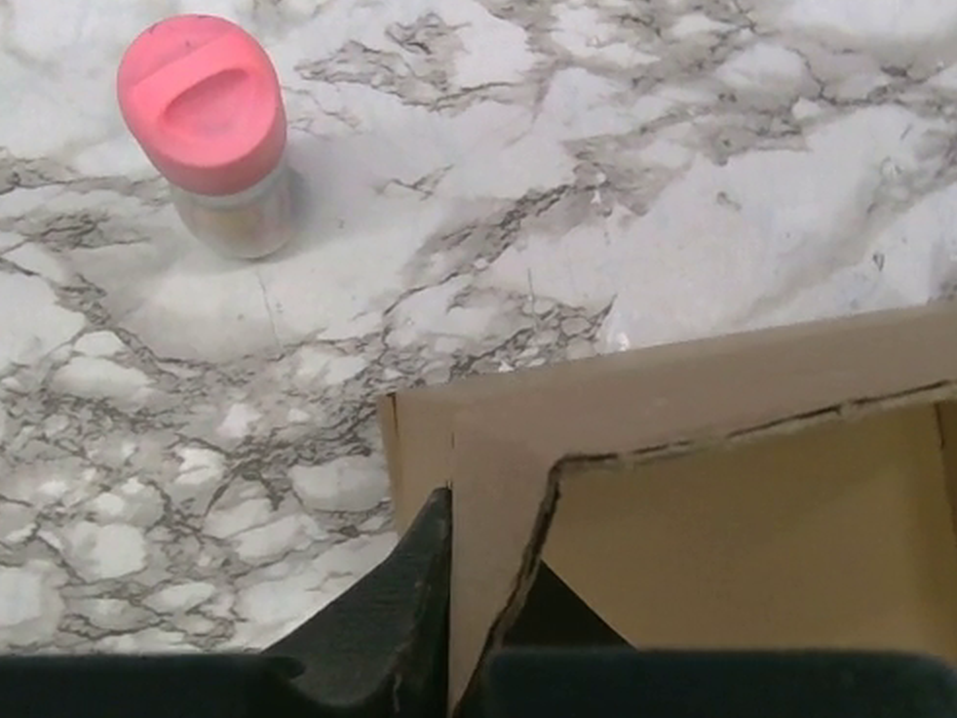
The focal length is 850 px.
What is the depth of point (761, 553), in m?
0.367
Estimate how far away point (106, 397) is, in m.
0.331
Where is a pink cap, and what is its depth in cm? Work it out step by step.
Position in the image: (201, 104)
Opposite edges: (143, 146), (268, 60)
Size in pixels = √((268 − 143)² + (146 − 60)²) = 152 px
Actual size ≈ 4.0 cm
Distance from the camera = focal length × actual size / size in pixels = 850 × 4.0 / 152 = 22.4 cm
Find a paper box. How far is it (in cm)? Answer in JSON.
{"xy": [774, 486], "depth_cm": 36.8}
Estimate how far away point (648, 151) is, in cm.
37.7
